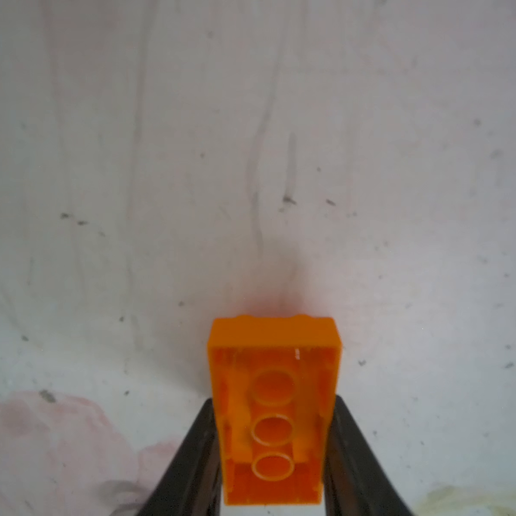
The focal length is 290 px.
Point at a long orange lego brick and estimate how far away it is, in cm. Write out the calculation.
Position in the image: (273, 411)
Endpoints: (214, 410), (333, 409)
Apparent size = √((333 - 214)² + (410 - 409)²) = 119 px
Real size ≈ 3.0 cm
Distance = focal length × real size / apparent size = 290 × 3.0 / 119 = 7.3 cm
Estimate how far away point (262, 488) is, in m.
0.084
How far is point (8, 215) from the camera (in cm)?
7.2
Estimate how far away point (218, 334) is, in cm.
6.9
